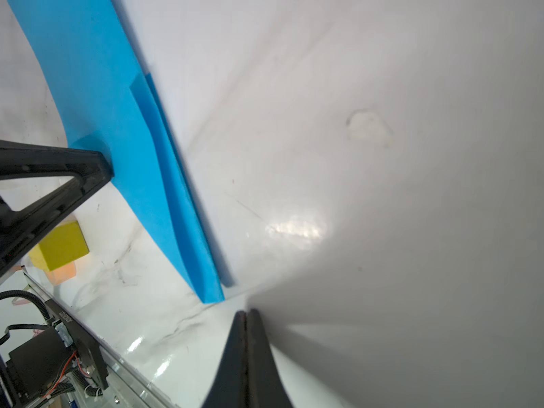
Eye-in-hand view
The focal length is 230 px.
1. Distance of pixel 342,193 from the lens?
2.5 in.
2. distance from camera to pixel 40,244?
6.1 in.
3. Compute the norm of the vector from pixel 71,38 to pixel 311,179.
5.4 in.
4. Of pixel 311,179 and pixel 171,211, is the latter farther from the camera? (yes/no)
Yes.
